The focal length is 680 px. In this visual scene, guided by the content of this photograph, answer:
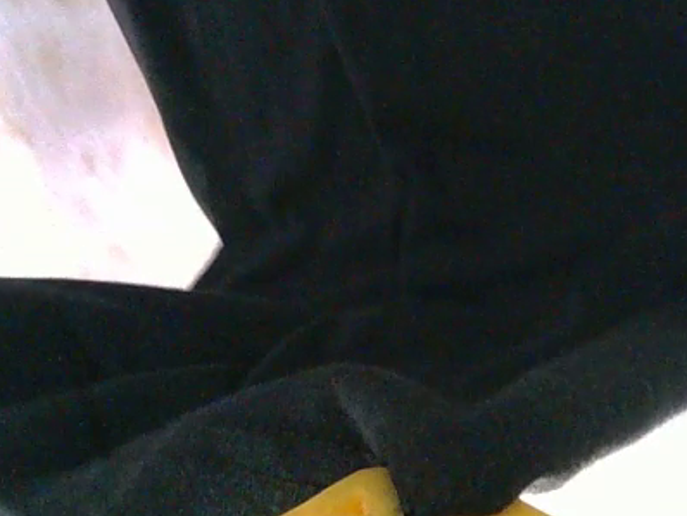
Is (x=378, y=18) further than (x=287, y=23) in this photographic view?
No

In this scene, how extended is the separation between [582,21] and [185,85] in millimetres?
162

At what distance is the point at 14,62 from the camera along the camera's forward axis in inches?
14.02

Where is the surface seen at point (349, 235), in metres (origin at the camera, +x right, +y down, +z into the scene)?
(0.003, -0.008, 0.250)

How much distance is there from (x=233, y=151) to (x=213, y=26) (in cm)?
4.8

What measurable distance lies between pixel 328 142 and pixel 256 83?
36 millimetres

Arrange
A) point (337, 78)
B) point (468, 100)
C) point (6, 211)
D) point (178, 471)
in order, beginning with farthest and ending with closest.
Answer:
point (6, 211) → point (337, 78) → point (468, 100) → point (178, 471)

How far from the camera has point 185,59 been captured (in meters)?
0.267

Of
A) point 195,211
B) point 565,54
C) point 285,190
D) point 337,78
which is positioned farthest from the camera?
point 195,211

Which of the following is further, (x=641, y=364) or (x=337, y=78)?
(x=337, y=78)

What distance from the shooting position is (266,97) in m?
0.250

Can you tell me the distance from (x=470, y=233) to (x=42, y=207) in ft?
0.984

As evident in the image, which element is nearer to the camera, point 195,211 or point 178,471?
point 178,471

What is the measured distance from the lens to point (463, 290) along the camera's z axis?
0.216 metres

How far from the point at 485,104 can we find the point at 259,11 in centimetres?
9.0

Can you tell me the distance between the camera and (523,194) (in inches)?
7.79

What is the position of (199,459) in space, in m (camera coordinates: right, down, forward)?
(-0.027, 0.039, 0.133)

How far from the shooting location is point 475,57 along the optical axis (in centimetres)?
18.8

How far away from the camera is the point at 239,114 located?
0.263m

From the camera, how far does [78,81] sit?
32.8cm

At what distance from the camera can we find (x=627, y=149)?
17.5 cm

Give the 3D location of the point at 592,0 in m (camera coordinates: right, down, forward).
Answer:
(0.061, -0.064, 0.161)
